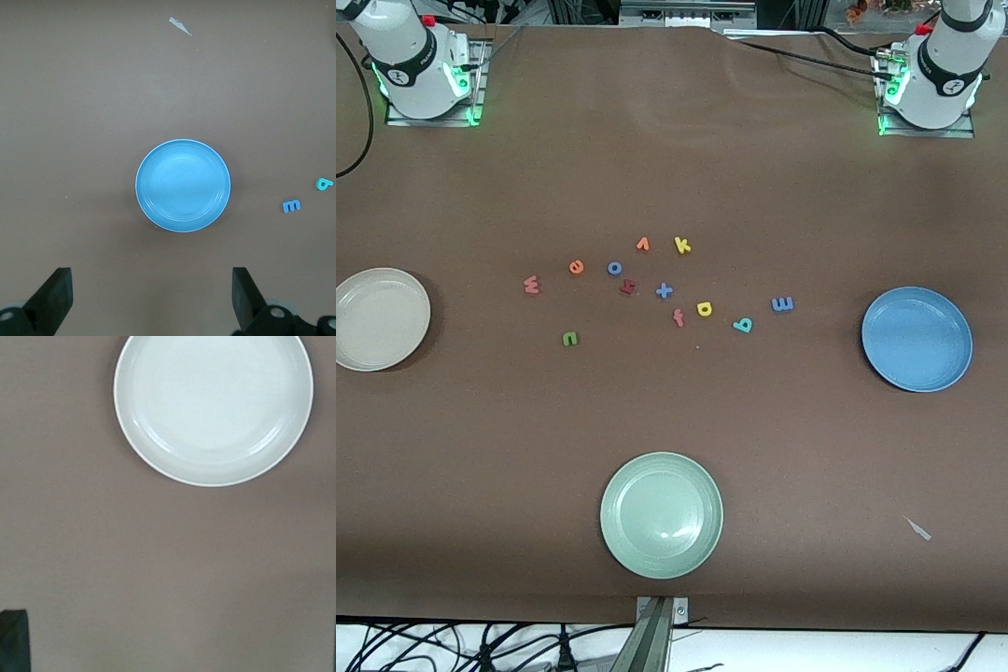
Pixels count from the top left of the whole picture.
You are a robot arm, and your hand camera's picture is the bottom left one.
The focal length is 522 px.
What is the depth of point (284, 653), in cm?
65.0
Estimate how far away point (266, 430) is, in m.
0.551
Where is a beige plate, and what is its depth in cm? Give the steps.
Position in the image: (214, 386)
Opposite edges: (113, 389), (313, 389)
Apparent size = 313 - 113 = 200 px
Actual size: about 20.0 cm
Depth = focal length * actual size / apparent size = 522 * 20.0 / 200 = 52.2 cm
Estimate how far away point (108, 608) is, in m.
0.614
